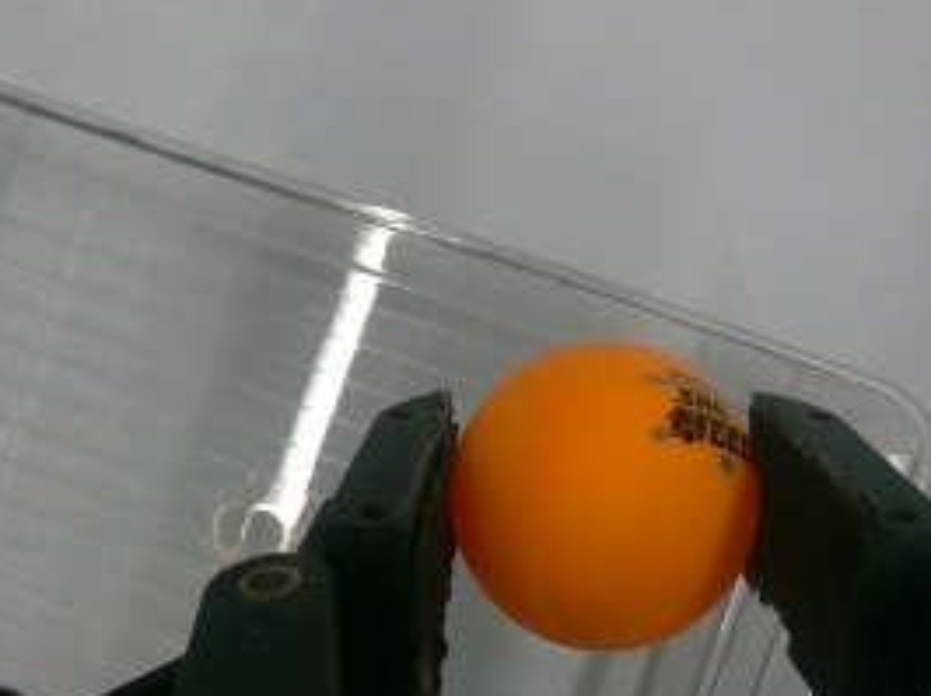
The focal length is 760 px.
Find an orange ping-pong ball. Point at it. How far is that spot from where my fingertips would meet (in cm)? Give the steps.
Where the fingertips would meet: pixel (600, 456), depth ≈ 11.4 cm
Orange ping-pong ball: pixel (603, 498), depth ≈ 7.6 cm
Ahead = object depth − fingertip depth = 7.6 − 11.4 = -3.8 cm
Right of the fingertips ≈ -0.3 cm
Down from the fingertips ≈ 0.2 cm
Distance = √(ahead² + right² + down²) = √((-3.8)² + (-0.3)² + 0.2²) = 3.8 cm
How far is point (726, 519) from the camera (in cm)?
8.0
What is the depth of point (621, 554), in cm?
7.6
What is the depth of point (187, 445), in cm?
21.0
